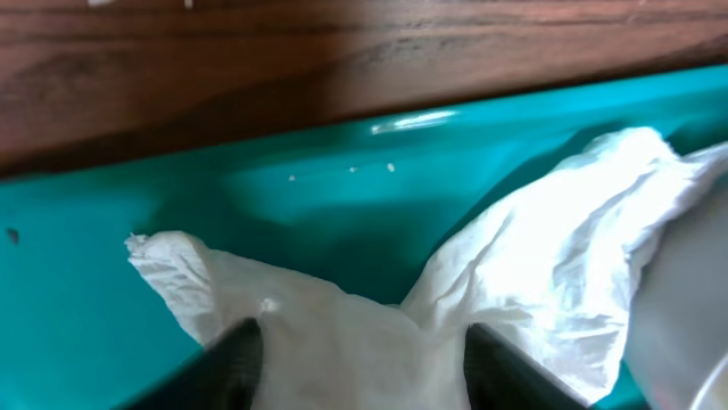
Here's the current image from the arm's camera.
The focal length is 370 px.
Q: Tell me how far into the scene point x=230, y=84 sits, measured from the camera. I need it in cm.
A: Roughly 9.5 centimetres from the viewpoint.
Q: Any idea how far point x=206, y=239 is from point x=25, y=271? I need it in cm.
A: Around 5.5 centimetres.
Q: Estimate the distance between the camera and point x=627, y=18. I need it in cm.
A: Somewhere near 9.7 centimetres.
Q: I'd like the distance from the camera to point x=513, y=58. I need it in cm.
A: 9.9 centimetres from the camera.
Q: Could you estimate how far point x=25, y=271 is from the camera? I need it in cm.
A: Its depth is about 11.0 centimetres.
Q: Find the distance between point x=206, y=239 and the camera. I need it in cm.
A: Somewhere near 11.2 centimetres.
Q: quick q: point x=248, y=112 under 20 centimetres from the cam? Write 1 for yes and 0 for no.
A: 1
Q: In three-dimensional space, how far apart are point x=513, y=58 and point x=627, y=18? I need it in cm.
A: About 3.1 centimetres, straight-line.
